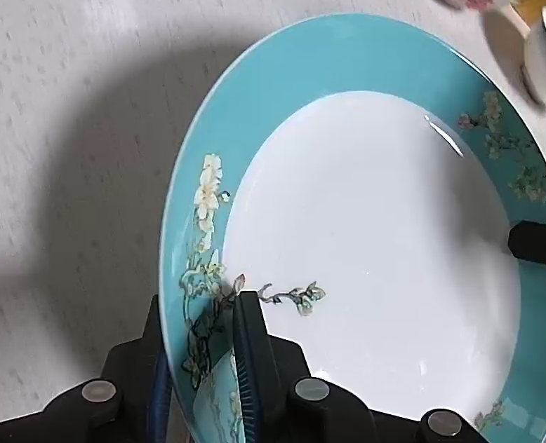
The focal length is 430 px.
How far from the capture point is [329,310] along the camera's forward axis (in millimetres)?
167

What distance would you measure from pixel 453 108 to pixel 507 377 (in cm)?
14.2

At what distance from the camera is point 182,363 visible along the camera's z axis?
110 mm

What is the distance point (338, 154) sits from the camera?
0.586 feet

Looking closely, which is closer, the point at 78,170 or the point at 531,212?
the point at 78,170

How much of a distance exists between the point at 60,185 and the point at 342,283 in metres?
0.119

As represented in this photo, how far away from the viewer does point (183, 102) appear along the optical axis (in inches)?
7.56

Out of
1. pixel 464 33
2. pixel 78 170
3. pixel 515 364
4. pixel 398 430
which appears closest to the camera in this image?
pixel 398 430

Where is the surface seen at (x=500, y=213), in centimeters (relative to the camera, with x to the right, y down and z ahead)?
(12.5, -0.3, 21.8)

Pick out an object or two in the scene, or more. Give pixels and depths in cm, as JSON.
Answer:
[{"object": "raised teal-rimmed white plate", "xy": [366, 253], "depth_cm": 18.0}]

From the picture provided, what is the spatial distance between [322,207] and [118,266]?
0.084m

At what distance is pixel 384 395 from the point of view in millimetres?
170

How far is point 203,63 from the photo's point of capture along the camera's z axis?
0.660ft

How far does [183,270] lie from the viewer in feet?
0.399

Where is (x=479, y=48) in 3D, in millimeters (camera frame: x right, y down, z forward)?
(189, -149, 338)

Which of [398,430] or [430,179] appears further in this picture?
[430,179]

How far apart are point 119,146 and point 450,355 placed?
0.179 meters

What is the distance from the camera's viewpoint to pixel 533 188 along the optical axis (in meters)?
0.207
